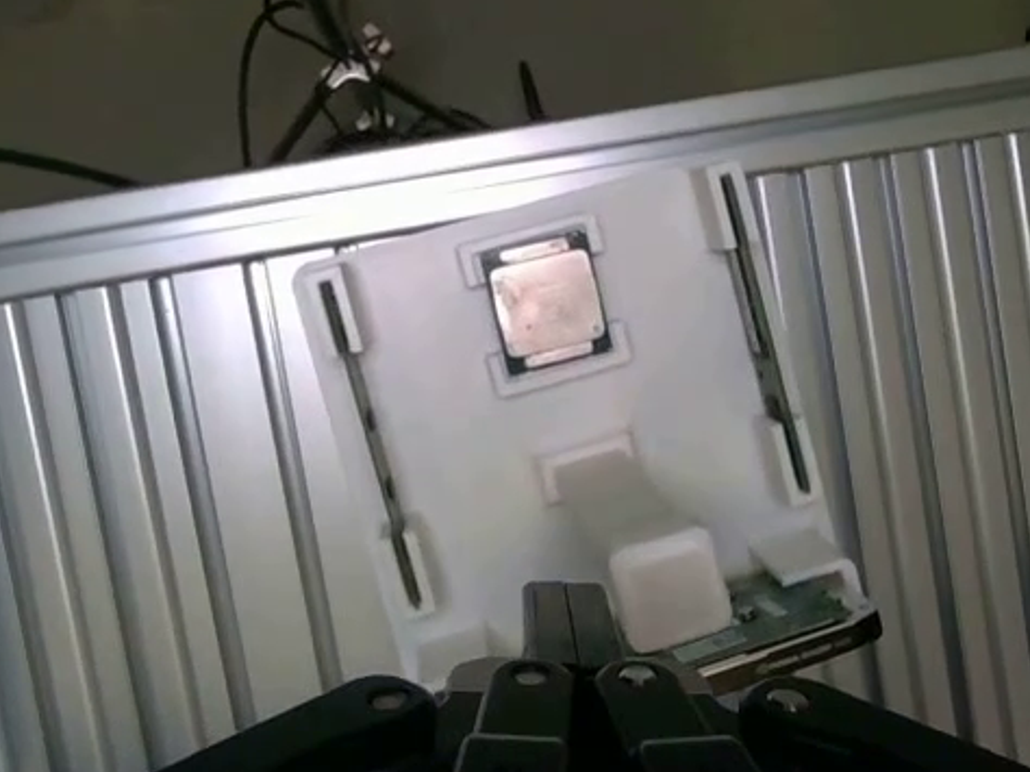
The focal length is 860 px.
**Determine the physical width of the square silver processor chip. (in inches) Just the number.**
1.7

